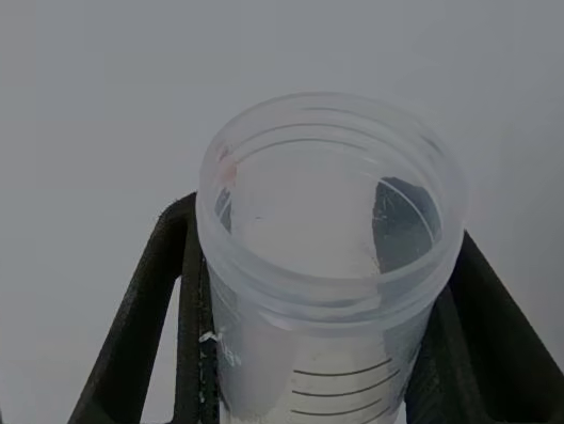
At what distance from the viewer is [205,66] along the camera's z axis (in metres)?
0.251

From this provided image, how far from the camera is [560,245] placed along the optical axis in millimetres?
291

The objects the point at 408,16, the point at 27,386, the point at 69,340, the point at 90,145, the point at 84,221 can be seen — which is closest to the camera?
the point at 408,16

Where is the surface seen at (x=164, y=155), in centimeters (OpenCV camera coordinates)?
(-4.7, -2.2, 27.6)

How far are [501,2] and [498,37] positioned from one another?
12 millimetres

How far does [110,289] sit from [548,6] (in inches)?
8.68

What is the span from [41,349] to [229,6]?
22.2 centimetres

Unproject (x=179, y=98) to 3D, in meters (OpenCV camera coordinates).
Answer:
(-0.039, -0.042, 0.259)

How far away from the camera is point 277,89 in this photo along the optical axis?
25.5 cm

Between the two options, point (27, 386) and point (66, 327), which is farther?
point (27, 386)

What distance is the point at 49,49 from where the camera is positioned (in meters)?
0.250

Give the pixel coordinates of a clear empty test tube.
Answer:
[321, 275]

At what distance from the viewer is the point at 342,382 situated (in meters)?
0.136

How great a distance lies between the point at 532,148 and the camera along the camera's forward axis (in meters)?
0.264

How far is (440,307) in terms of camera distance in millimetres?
137

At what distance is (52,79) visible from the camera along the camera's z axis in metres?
0.257

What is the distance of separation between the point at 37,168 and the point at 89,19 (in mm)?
74

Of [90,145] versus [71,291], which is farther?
[71,291]
